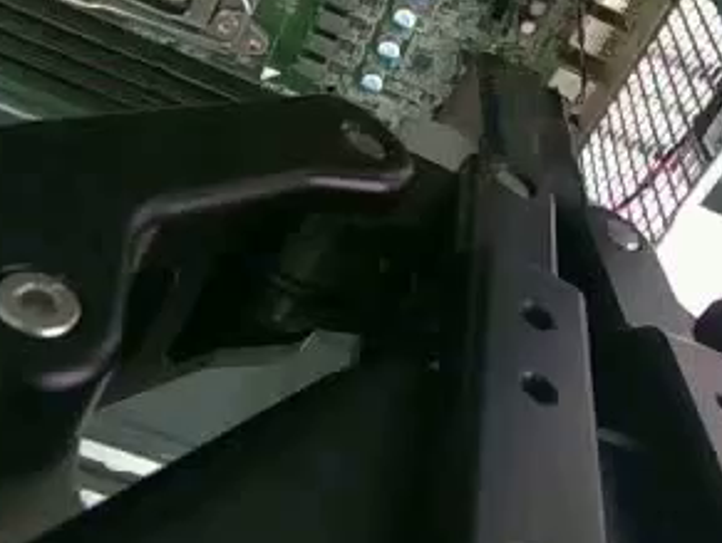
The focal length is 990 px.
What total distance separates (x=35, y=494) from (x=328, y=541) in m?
0.022

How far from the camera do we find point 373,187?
11.3 cm

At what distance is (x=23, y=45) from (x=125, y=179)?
307 mm

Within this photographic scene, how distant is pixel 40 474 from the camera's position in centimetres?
7.9

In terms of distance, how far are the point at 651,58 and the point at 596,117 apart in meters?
0.033

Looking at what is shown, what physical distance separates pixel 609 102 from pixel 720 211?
0.389 ft

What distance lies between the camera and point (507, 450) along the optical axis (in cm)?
7.8

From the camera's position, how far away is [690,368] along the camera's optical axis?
0.098 metres

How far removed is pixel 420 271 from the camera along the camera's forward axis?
11.8 cm

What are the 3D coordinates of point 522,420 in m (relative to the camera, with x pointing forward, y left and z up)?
(0.082, -0.013, -0.012)

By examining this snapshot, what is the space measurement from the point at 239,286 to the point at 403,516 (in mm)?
39

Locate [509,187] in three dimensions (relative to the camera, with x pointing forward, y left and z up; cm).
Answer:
(12.8, -2.0, 1.1)

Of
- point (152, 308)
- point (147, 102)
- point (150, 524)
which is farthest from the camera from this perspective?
point (147, 102)

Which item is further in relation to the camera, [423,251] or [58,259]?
[423,251]

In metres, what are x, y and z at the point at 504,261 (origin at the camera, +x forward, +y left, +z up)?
(0.102, -0.015, 0.001)

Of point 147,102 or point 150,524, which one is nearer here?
point 150,524

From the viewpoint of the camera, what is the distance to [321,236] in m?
0.112

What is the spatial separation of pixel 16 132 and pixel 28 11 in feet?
0.973

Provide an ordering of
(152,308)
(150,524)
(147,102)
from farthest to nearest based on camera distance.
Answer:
(147,102), (152,308), (150,524)

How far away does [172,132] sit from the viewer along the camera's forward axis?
0.335ft

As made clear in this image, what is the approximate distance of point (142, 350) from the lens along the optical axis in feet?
0.331

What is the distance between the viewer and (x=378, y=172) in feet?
0.373
